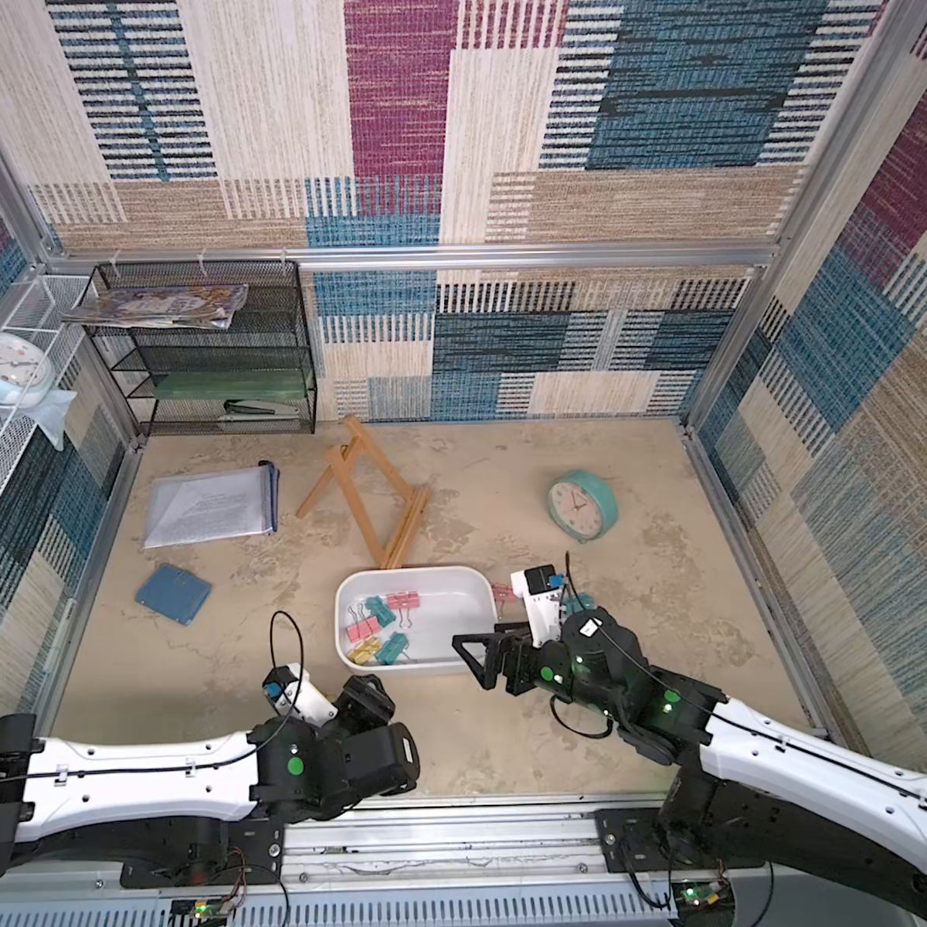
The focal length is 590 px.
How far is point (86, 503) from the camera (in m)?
1.087
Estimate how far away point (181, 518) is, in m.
1.076
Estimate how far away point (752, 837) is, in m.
0.598
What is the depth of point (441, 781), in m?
0.803
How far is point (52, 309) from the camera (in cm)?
93.6
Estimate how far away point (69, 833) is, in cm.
44.4
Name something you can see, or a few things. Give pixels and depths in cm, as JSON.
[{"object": "green folder on shelf", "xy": [268, 385], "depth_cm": 102.5}, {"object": "black wire mesh shelf", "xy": [237, 377], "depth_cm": 115.0}, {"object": "magazine on shelf top", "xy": [150, 306], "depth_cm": 89.1}, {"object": "clear zip document pouch", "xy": [242, 501], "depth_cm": 108.9}]
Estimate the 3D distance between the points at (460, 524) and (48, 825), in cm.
76.3
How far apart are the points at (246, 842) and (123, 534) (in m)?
0.568
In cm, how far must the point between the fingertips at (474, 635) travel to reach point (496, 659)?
10.1
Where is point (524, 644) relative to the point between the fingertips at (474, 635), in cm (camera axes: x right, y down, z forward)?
4.3, -1.6, -10.2
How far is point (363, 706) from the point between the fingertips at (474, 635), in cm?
18.0
